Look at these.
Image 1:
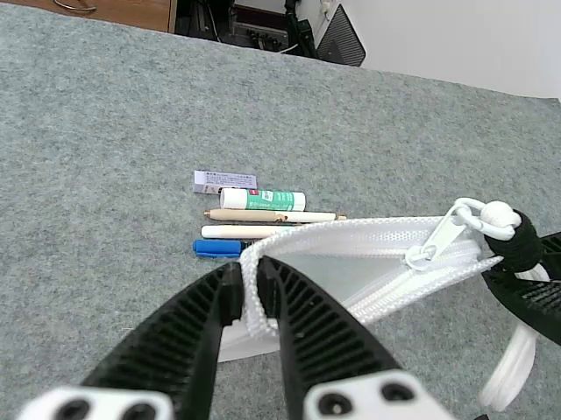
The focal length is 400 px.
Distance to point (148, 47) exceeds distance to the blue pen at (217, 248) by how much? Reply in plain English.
Along the depth axis, point (148, 47) lies beyond the blue pen at (217, 248) by 0.075 meters.
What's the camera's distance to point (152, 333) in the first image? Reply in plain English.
The camera is separated from point (152, 333) in the first image by 0.095 meters.
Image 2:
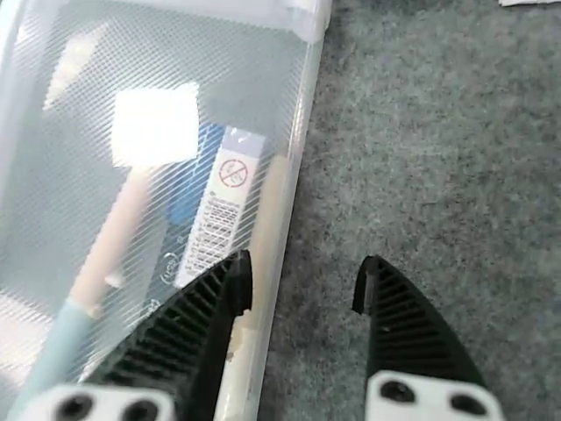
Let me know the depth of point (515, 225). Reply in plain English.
From the viewpoint of this photo, point (515, 225) is 0.153 meters away.
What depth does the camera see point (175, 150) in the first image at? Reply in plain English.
The z-distance from the camera to point (175, 150) in the first image is 0.350 meters.
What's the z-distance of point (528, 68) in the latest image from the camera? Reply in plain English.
From the lens, point (528, 68) in the latest image is about 0.161 meters away.
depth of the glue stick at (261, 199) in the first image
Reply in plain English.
The distance from the camera to the glue stick at (261, 199) in the first image is 0.347 meters.
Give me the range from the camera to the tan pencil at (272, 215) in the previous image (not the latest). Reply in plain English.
The depth of the tan pencil at (272, 215) in the previous image (not the latest) is 0.345 meters.
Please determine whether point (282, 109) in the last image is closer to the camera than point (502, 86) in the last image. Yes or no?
no
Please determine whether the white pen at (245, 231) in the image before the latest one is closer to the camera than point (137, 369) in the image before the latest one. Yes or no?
no
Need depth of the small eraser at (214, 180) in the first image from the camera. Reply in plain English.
The small eraser at (214, 180) in the first image appears at a camera distance of 0.345 meters.
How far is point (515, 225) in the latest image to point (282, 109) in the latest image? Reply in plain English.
Between point (515, 225) in the latest image and point (282, 109) in the latest image, the distance is 0.109 meters.
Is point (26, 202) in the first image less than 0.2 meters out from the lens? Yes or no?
no
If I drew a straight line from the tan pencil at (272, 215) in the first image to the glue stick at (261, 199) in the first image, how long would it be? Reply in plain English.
Measured point to point, the tan pencil at (272, 215) in the first image and the glue stick at (261, 199) in the first image are 0.017 meters apart.
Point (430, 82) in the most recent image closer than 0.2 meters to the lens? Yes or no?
yes
